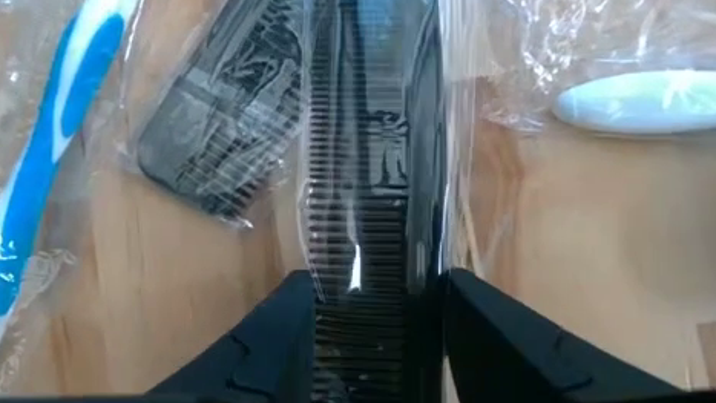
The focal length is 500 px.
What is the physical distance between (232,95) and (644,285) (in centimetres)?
8.2

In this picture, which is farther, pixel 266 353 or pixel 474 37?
pixel 474 37

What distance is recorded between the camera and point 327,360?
8.6cm

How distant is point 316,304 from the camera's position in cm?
8.7

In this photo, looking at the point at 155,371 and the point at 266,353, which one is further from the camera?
the point at 155,371

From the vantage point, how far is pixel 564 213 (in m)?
0.09

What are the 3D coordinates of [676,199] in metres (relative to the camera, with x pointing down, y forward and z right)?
(0.000, 0.090, 0.057)

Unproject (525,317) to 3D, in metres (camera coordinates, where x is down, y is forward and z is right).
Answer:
(0.019, 0.080, 0.027)

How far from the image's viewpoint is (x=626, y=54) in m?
0.09

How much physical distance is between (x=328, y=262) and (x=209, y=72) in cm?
4.4

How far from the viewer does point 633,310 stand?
87mm

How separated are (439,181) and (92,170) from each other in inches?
2.60

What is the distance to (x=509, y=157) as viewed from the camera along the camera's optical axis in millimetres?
92

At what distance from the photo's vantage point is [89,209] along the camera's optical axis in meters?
0.09

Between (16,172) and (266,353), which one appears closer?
(266,353)

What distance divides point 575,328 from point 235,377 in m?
0.06

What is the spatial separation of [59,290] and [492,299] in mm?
80

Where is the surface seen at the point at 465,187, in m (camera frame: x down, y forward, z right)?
(-0.003, 0.091, 0.019)

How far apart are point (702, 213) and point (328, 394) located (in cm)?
7.6

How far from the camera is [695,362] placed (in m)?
0.09

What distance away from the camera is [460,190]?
0.301 feet
